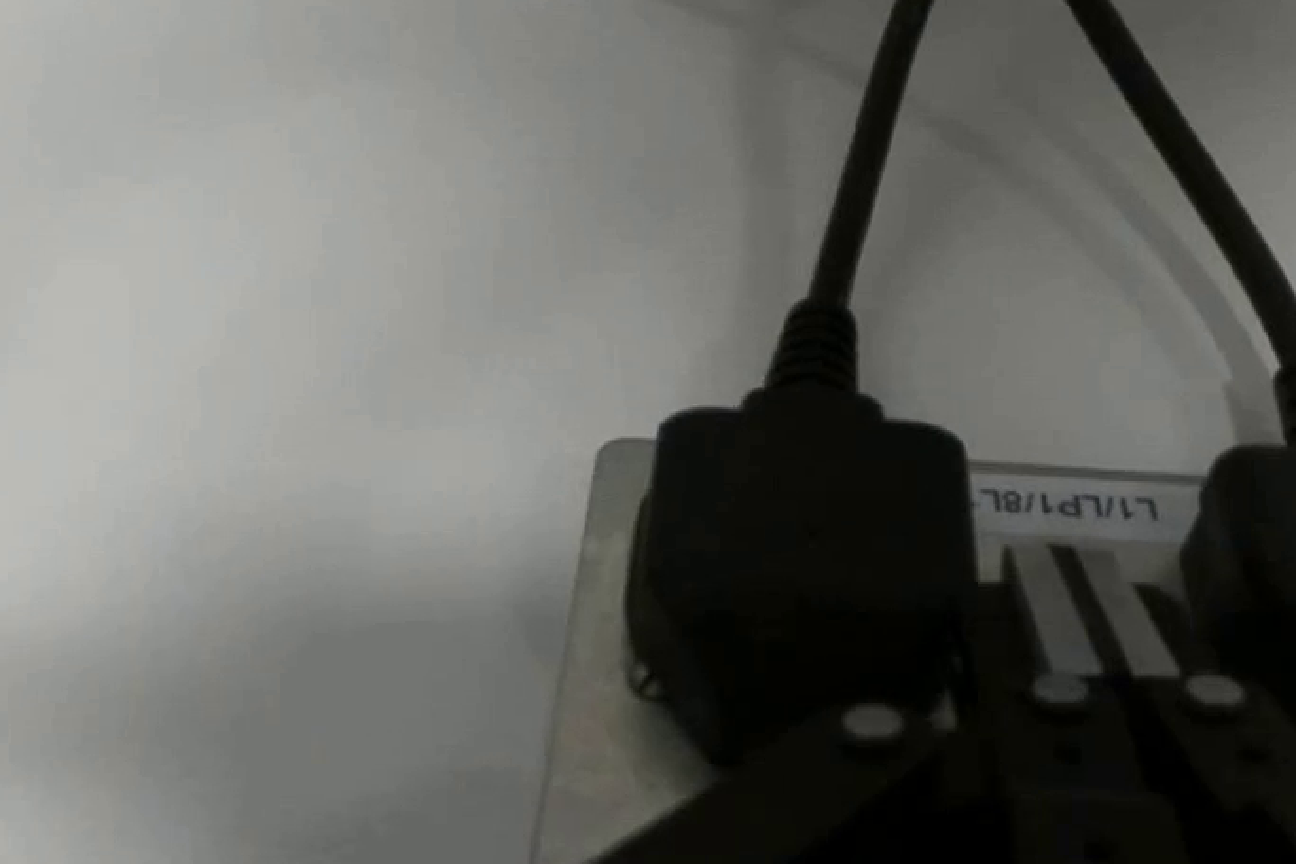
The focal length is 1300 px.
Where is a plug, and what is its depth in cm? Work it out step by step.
Position in the image: (804, 539)
Endpoints: (674, 415), (926, 708)
Apparent size = √((926 − 674)² + (708 − 415)²) = 386 px
Actual size ≈ 5.2 cm
Distance from the camera = focal length × actual size ÷ apparent size = 1300 × 5.2 ÷ 386 = 17.5 cm
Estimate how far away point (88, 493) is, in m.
0.190
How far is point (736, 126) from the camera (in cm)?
26.3
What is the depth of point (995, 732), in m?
0.118
